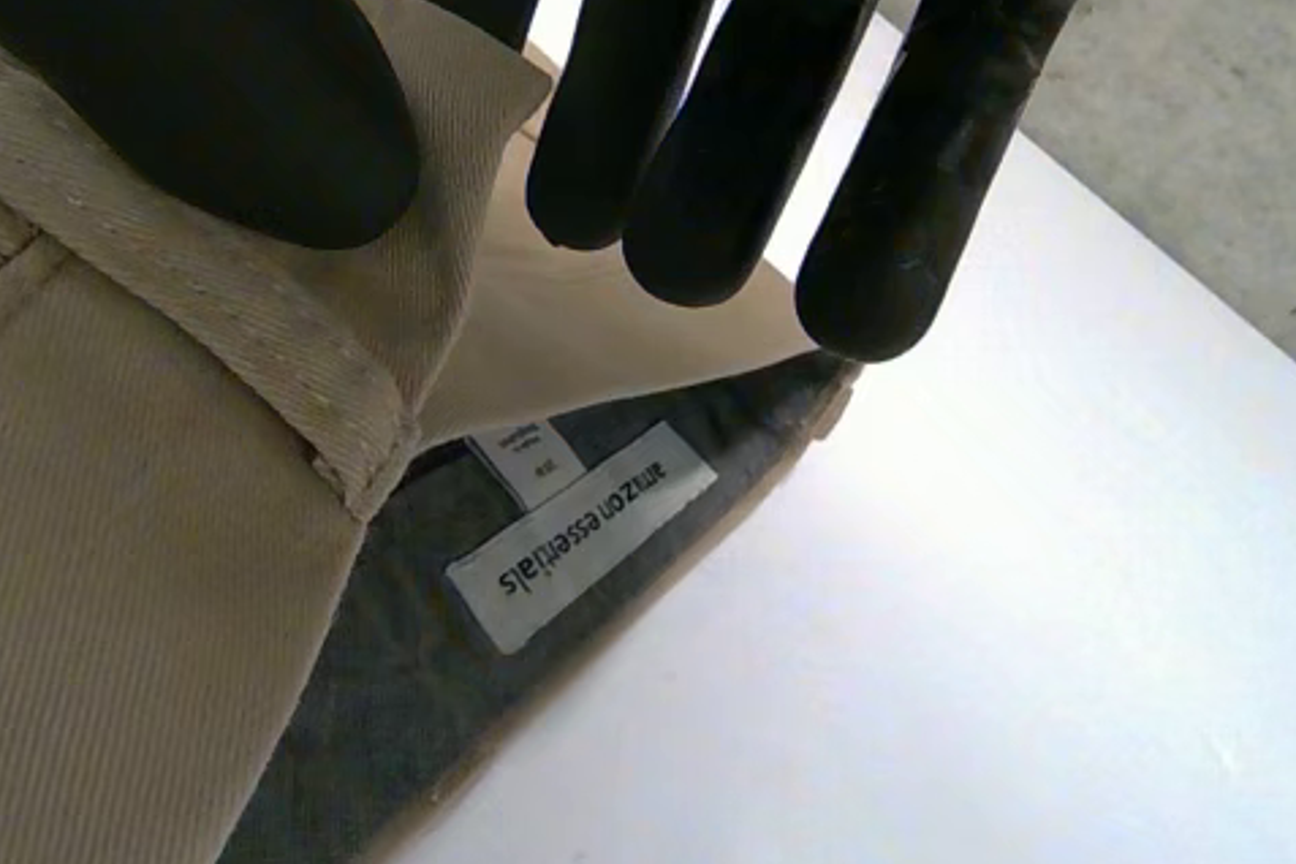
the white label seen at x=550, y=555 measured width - 0.6 in
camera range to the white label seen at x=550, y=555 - 7.4 in
